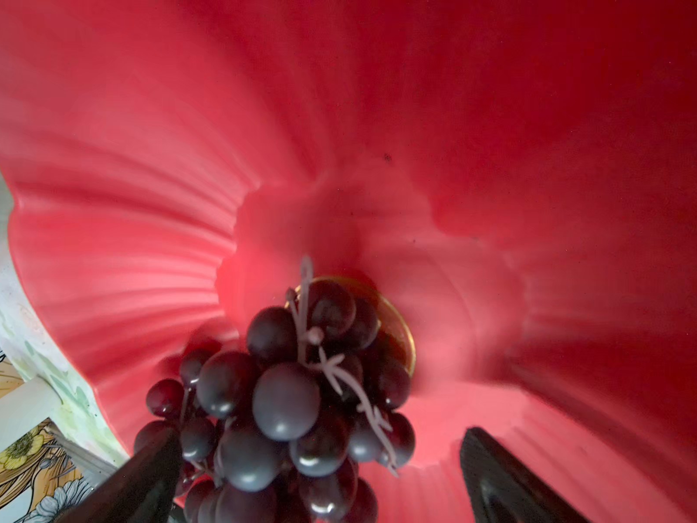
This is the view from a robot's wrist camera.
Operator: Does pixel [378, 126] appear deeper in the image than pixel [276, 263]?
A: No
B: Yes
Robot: A: No
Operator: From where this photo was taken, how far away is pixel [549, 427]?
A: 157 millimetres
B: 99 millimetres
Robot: B: 99 millimetres
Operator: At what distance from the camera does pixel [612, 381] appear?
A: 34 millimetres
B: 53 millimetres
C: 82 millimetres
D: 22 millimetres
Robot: C: 82 millimetres
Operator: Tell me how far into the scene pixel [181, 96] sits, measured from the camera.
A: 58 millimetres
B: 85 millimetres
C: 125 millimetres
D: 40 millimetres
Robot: B: 85 millimetres
